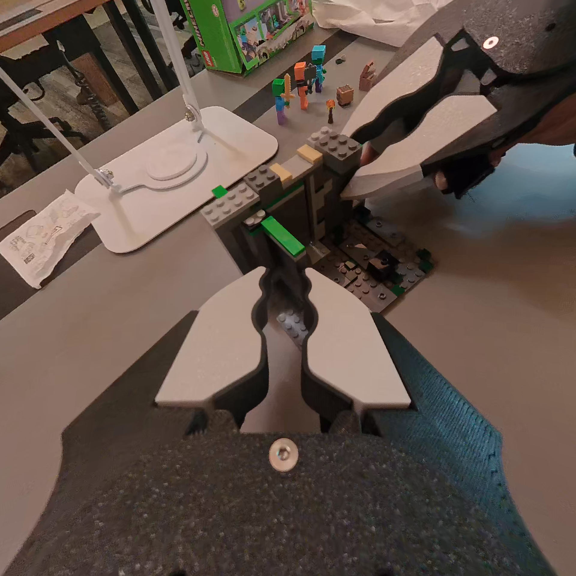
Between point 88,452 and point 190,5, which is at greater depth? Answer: point 190,5
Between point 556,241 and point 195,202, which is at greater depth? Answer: point 195,202
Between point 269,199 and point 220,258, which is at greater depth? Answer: point 220,258
